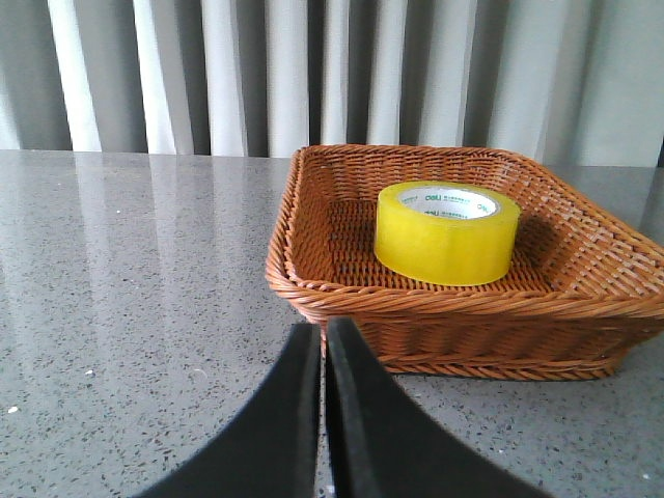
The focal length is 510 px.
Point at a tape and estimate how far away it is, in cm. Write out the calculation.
Pixel: (443, 232)
Opposite edges: (376, 225), (514, 241)
Span in pixels = √((514 − 376)² + (241 − 225)²) = 139 px
Real span ≈ 10.6 cm
Distance from the camera = focal length × real span ÷ span in pixels = 510 × 10.6 ÷ 139 = 38.9 cm
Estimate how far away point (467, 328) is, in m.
0.267
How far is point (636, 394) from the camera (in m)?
0.288
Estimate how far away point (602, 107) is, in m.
0.754
